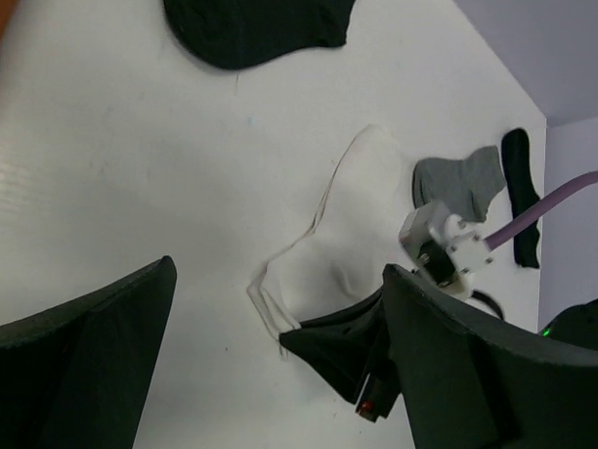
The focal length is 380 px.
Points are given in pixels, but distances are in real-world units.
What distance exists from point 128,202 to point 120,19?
5.02 inches

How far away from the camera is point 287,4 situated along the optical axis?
349mm

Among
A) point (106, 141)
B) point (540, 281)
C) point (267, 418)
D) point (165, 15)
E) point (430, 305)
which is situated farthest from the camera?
point (540, 281)

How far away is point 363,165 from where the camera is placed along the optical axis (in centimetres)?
42.2

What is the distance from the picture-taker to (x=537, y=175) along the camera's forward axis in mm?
780

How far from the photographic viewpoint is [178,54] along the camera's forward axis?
288mm

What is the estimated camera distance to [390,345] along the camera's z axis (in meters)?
0.259

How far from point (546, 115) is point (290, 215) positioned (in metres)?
0.753

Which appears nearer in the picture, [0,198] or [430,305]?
[430,305]

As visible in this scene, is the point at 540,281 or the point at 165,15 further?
the point at 540,281

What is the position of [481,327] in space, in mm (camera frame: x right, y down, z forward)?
(41, 23, 87)

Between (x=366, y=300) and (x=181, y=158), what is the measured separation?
0.585 feet

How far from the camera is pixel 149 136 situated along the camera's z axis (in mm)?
271

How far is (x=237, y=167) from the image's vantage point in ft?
1.045

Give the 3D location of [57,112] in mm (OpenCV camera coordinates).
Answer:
(-151, -70, 234)

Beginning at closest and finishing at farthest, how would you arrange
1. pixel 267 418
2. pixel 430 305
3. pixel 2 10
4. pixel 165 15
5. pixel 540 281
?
pixel 430 305 < pixel 2 10 < pixel 165 15 < pixel 267 418 < pixel 540 281

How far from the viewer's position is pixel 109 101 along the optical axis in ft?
0.836

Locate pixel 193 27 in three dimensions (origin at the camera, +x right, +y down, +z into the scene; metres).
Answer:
(-0.079, -0.147, 0.283)

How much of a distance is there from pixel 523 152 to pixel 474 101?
0.537 feet

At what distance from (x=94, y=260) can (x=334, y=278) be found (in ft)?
0.730

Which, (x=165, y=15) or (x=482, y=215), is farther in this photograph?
(x=482, y=215)

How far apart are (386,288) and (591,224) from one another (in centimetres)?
81.5

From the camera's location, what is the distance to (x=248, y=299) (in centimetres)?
32.1
